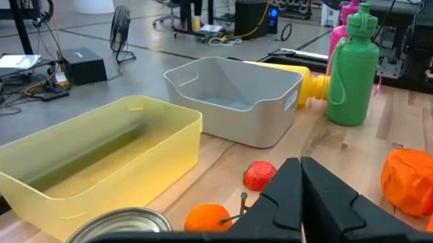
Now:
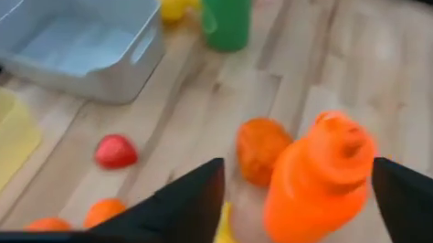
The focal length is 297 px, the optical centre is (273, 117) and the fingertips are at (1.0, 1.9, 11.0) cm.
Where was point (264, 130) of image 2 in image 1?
[416, 153]
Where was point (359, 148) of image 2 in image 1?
out of view
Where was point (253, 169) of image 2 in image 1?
[413, 185]
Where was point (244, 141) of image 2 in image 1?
[396, 163]
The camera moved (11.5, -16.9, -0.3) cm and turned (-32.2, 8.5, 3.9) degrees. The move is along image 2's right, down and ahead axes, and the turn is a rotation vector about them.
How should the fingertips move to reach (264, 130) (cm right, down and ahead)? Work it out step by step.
In image 1: (416, 153)
Lens distortion: small
Without the rotation = (416, 153) rotated by (32.2, -8.5, -3.9) degrees = (372, -30)
Shift in y = -30 - 130 = -160 px
Pixels from centre = -30 - 117 = -147 px
Depth = (focal length · move down - pixels from centre · move ahead) / shift = (297 · (-16.9) - (-147) · (-0.3)) / (-160) = (-5019.3 - 44.1) / (-160) = -5063.4 / (-160) = 31.6 cm
Right of the camera = (x - centre x) · depth / focal length = (264 - 273) · 31.6 / 297 = -1.0 cm
Down from the camera = (y - centre y) · depth / focal length = (130 - 117) · 31.6 / 297 = 1.4 cm
Offset = (right, down, depth) - fingertips = (-1.0, 1.4, 31.6) - (1.0, 1.9, 11.0) = (-2.0, -0.5, 20.6) cm
Between the fingers? no
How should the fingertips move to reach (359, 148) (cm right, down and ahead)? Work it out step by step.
In image 1: out of view, so can't triangulate
Depth by eye ≈ 17.1 cm
Right of the camera = (x - centre x) · depth / focal length = (359 - 273) · 17.1 / 297 = 5.0 cm
Down from the camera = (y - centre y) · depth / focal length = (148 - 117) · 17.1 / 297 = 1.8 cm
Offset = (right, down, depth) - fingertips = (5.0, 1.8, 17.1) - (1.0, 1.9, 11.0) = (4.0, -0.1, 6.1) cm
Between the fingers? no
